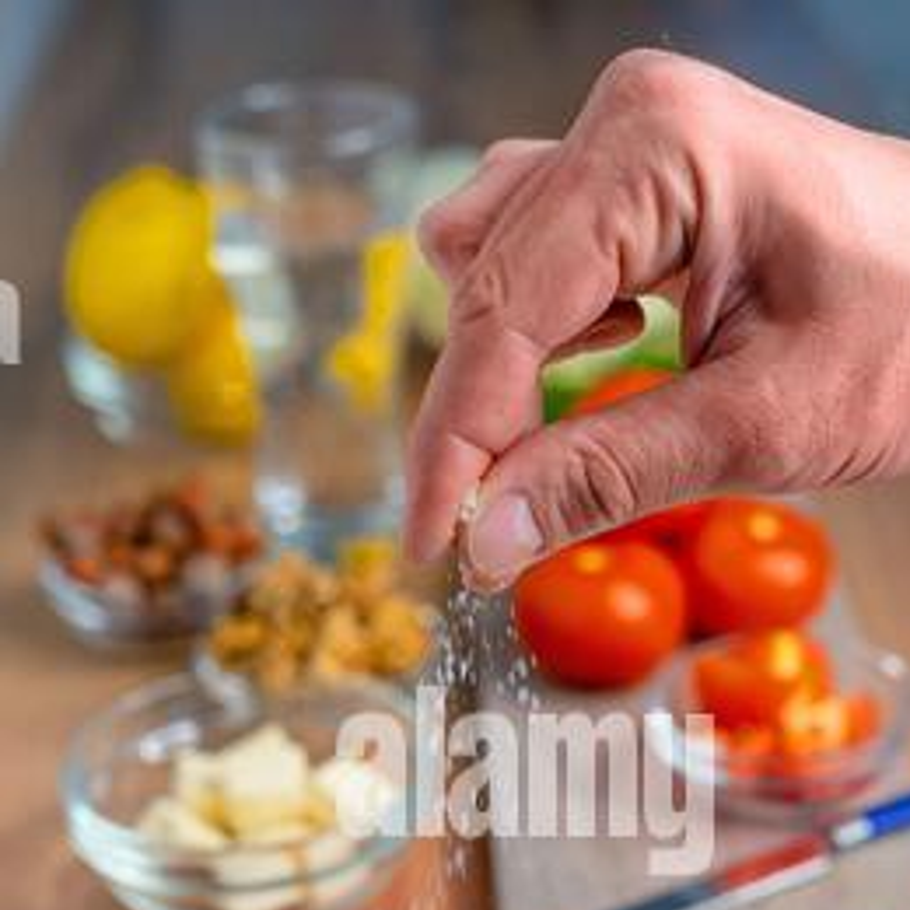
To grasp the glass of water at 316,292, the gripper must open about 54 mm.
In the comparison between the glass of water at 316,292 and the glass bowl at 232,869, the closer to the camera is the glass bowl.
